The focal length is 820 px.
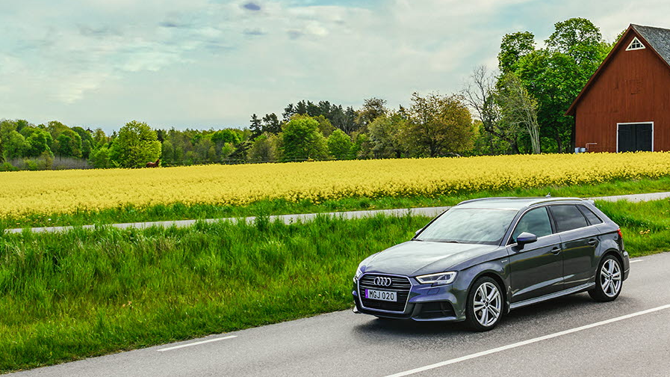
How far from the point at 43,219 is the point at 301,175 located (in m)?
15.3

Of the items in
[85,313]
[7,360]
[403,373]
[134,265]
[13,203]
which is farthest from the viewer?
[13,203]

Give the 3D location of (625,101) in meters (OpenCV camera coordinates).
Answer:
(19.71, -5.91, 55.00)

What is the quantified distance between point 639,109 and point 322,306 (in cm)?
4706

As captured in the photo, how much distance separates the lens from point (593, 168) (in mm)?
36700

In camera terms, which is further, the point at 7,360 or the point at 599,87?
the point at 599,87

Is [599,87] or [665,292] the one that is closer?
[665,292]

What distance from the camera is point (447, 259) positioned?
10264 millimetres

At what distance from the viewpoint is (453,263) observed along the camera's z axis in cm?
1013

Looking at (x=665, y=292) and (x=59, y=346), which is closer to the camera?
(x=59, y=346)

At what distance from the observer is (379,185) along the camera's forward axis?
29.4 metres

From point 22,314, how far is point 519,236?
23.8 ft

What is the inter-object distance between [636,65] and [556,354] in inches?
1944

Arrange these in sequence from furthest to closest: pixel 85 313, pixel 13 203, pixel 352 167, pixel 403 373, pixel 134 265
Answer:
pixel 352 167
pixel 13 203
pixel 134 265
pixel 85 313
pixel 403 373

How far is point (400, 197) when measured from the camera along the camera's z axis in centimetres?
2849

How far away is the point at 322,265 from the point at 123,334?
4.93m

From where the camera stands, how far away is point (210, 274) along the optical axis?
14412 mm

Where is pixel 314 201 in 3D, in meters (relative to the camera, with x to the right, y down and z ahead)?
(-0.65, 0.40, 27.54)

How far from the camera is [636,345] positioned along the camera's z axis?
921 cm

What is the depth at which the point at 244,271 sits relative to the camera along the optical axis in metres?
14.5

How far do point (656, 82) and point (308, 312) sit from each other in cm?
4676

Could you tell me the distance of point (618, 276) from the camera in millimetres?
12171

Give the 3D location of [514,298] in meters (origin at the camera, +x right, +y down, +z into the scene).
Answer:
(2.31, 1.40, 10.72)
